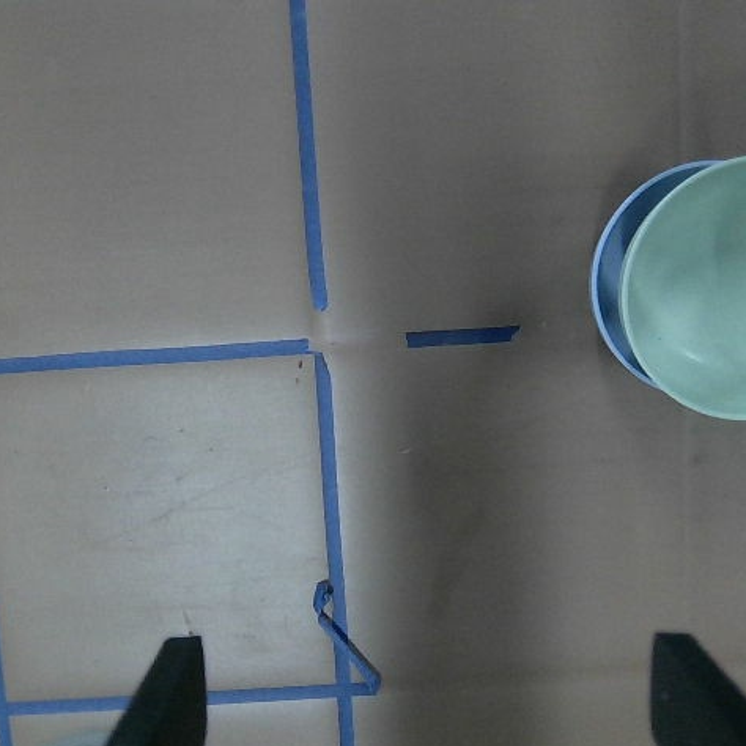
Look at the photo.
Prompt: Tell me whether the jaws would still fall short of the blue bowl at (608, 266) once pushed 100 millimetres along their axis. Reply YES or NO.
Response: YES

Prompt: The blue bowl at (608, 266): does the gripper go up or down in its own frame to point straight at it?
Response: Up

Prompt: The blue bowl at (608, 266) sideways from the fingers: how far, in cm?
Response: Right by 12.4 centimetres

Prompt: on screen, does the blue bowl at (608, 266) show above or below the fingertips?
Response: Above

